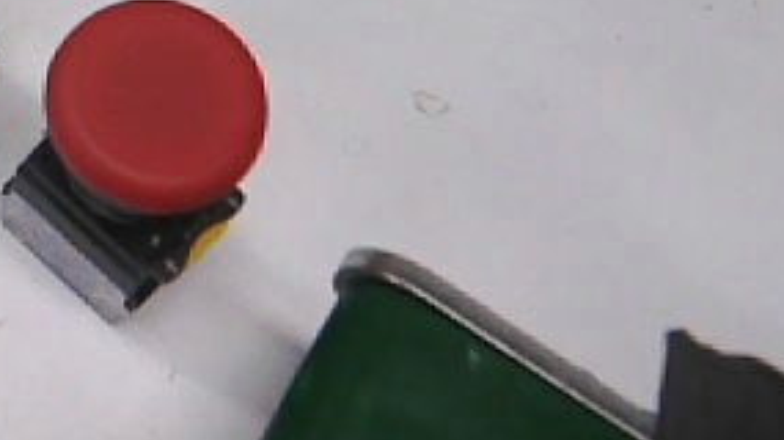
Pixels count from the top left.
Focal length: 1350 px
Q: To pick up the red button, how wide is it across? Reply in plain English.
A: The estimated width of the red button is 37 millimeters.
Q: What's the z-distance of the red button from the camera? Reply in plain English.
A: The camera is separated from the red button by 227 millimeters.
